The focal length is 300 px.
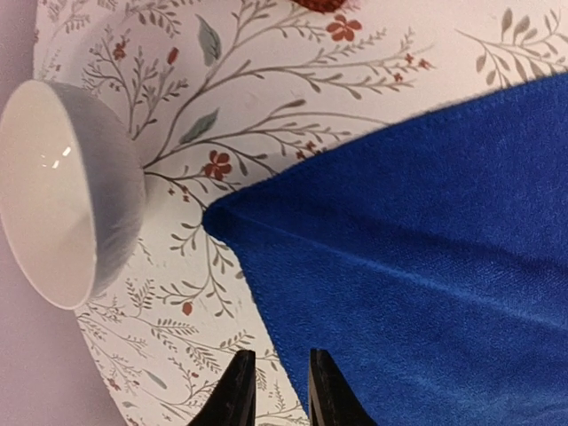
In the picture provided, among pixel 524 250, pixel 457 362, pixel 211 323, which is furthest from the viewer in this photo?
pixel 211 323

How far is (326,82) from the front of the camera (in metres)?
0.125

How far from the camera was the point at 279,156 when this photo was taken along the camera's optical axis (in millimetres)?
139

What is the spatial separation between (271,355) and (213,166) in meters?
0.114

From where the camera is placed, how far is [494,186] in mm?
109

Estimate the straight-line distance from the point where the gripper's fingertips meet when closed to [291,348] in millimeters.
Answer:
71

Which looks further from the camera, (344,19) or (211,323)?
(211,323)

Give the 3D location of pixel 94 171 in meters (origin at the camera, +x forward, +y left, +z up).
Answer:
(0.100, 0.071, 0.014)

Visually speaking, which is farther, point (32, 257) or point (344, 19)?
point (32, 257)

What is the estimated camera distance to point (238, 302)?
165 mm

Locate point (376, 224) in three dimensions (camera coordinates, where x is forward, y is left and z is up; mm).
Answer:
(130, -43, -7)

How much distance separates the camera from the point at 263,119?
0.138 meters

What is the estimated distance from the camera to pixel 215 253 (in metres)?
0.162

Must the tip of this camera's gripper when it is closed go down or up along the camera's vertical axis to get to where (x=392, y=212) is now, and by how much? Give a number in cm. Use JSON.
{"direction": "up", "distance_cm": 5.0}

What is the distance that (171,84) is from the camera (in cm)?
14.9

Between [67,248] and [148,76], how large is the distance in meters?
0.118

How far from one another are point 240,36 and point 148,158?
0.283ft

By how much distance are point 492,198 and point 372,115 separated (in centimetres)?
6.5

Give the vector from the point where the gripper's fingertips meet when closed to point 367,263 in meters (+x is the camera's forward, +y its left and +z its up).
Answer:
(0.042, -0.040, 0.027)

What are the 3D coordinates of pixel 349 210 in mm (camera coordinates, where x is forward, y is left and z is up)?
(133, -30, -1)

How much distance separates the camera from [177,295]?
0.589 ft

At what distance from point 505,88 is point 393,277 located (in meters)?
0.101

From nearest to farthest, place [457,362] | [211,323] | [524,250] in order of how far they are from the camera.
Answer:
[524,250] < [457,362] < [211,323]

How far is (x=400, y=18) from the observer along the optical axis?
10.8cm

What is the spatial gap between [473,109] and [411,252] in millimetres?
69

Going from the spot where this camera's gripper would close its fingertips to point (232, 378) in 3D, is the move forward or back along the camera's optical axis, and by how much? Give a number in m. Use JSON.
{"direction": "back", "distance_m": 0.020}
